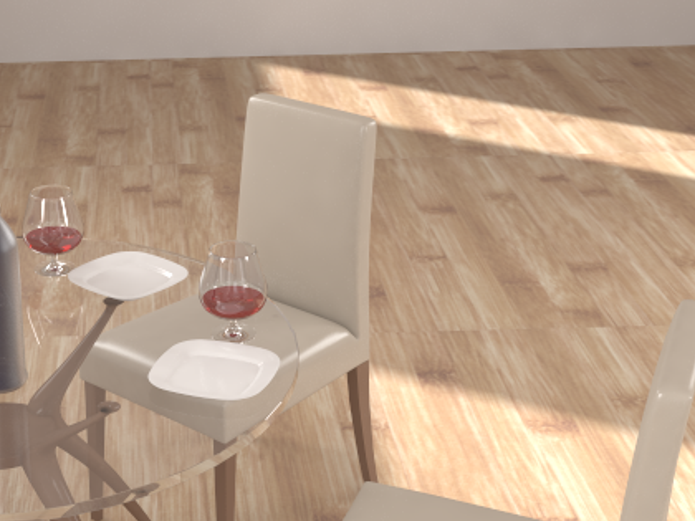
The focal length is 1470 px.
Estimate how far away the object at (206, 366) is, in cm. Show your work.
Opposite edges: (153, 362), (272, 378)
True span ≈ 22.5 cm
Apparent span = √((272 − 153)² + (378 − 362)²) = 120 px
Depth = focal length × true span ÷ apparent span = 1470 × 22.5 ÷ 120 = 275.6 cm
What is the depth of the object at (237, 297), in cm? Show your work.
Opposite edges: (232, 240), (232, 341)
True span ≈ 19.9 cm
Apparent span = 341 − 240 = 101 px
Depth = focal length × true span ÷ apparent span = 1470 × 19.9 ÷ 101 = 289.6 cm
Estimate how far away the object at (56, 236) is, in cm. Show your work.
Opposite edges: (52, 185), (52, 276)
True span ≈ 20.2 cm
Apparent span = 276 − 185 = 91 px
Depth = focal length × true span ÷ apparent span = 1470 × 20.2 ÷ 91 = 326.3 cm
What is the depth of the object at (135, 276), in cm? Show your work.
Opposite edges: (76, 285), (180, 265)
True span ≈ 22.8 cm
Apparent span = √((180 − 76)² + (285 − 265)²) = 106 px
Depth = focal length × true span ÷ apparent span = 1470 × 22.8 ÷ 106 = 316.2 cm
